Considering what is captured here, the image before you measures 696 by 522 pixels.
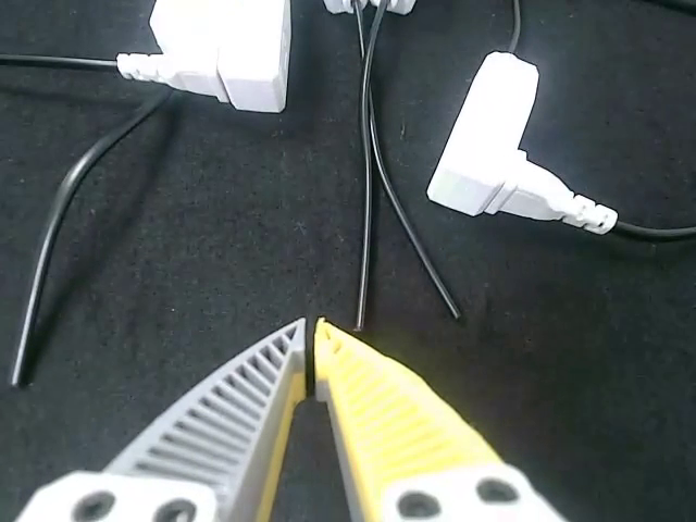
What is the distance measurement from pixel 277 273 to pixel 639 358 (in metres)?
0.12

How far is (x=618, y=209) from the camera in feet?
0.58

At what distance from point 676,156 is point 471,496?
17.2cm

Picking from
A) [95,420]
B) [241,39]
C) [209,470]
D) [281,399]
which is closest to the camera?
[209,470]

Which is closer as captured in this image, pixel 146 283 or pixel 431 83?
pixel 146 283

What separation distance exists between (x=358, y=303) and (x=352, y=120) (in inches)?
2.89

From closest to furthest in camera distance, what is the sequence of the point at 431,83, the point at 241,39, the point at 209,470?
the point at 209,470
the point at 241,39
the point at 431,83

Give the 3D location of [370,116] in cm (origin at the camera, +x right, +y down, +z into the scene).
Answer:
(1.3, -5.3, 19.1)

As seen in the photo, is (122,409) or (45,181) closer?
(122,409)

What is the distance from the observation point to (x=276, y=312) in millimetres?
166

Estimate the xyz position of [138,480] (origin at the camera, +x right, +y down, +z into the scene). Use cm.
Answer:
(-2.9, 3.3, 7.4)

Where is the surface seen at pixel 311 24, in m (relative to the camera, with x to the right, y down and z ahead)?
(-0.010, -0.097, 0.208)

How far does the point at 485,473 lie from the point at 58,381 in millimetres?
139

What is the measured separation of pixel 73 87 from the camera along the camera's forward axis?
0.655 feet

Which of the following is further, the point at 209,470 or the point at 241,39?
the point at 241,39

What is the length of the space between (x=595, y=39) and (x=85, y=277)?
21.9 centimetres

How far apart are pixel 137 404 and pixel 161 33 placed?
130mm

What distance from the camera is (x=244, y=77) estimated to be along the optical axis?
17.3 centimetres

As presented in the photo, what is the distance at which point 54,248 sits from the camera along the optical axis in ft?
0.57

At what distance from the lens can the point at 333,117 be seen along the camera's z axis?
0.19 m

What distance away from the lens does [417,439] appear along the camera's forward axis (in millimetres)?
90

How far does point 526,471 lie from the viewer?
0.15 metres

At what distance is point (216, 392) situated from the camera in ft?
0.33
